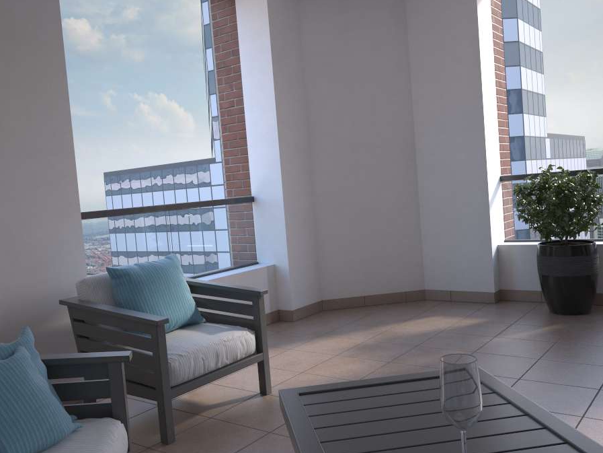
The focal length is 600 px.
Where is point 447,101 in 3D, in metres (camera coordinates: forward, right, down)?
(5.33, 1.29, -1.10)

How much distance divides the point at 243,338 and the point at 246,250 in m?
2.01

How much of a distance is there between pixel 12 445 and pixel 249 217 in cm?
364

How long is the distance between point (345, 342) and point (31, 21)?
2.89m

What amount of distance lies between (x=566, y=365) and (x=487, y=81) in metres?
2.70

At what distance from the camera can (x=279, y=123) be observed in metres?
5.06

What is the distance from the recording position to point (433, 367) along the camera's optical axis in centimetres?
364

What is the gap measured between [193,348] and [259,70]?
2871 millimetres

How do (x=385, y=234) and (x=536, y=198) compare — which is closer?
(x=536, y=198)

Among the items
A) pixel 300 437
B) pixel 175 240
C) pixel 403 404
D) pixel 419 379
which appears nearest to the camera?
pixel 300 437

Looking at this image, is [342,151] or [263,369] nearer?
[263,369]

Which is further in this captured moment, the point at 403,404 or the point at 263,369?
the point at 263,369

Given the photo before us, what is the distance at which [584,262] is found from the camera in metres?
4.54

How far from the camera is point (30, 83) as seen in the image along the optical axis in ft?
10.7

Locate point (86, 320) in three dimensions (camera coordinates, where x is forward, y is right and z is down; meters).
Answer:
(3.08, -1.12, 0.49)

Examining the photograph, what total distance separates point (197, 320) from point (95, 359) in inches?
50.7

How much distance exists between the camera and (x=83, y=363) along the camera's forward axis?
212 centimetres

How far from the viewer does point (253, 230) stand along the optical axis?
17.3 feet

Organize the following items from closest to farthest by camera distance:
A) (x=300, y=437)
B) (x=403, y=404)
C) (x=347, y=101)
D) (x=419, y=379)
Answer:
(x=300, y=437)
(x=403, y=404)
(x=419, y=379)
(x=347, y=101)

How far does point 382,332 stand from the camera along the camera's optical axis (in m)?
4.55

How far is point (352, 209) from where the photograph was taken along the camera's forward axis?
549 cm

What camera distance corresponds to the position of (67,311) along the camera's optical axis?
342cm

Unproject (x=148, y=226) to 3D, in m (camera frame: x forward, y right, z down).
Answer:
(4.34, -1.12, 0.00)
